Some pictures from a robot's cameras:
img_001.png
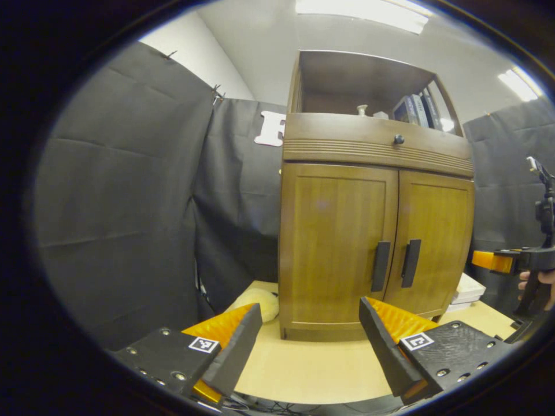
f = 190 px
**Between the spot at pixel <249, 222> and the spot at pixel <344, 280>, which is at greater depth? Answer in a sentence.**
Checking the spot at pixel <249, 222> against the spot at pixel <344, 280>, the farther from the camera turns out to be the spot at pixel <249, 222>.

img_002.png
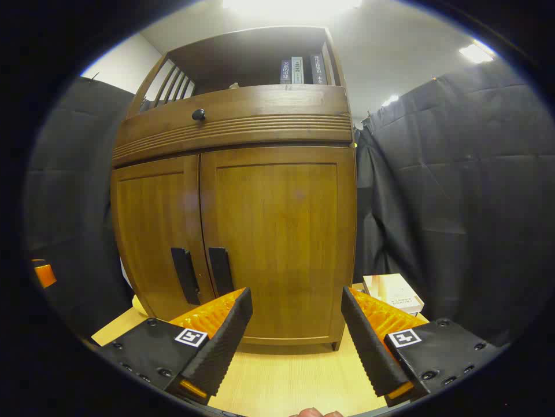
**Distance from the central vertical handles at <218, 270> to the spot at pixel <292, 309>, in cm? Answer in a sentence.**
In the real scene, the spot at pixel <292, 309> and the central vertical handles at <218, 270> are separated by 17.6 cm, point to point.

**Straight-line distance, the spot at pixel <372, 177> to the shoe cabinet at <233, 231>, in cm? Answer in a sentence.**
The vector from the spot at pixel <372, 177> to the shoe cabinet at <233, 231> has a length of 129.9 cm.

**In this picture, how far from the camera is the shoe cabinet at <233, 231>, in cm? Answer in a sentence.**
The shoe cabinet at <233, 231> sits 31.7 cm from the camera.

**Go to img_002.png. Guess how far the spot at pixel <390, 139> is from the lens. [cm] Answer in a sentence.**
The camera sees the spot at pixel <390, 139> at a depth of 104.5 cm.

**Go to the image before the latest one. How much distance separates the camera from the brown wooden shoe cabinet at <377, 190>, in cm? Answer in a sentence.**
The distance between the lens and the brown wooden shoe cabinet at <377, 190> is 40.9 cm.

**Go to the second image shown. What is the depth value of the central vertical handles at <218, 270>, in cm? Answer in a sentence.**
Measured from the camera, the central vertical handles at <218, 270> is 29.9 cm away.

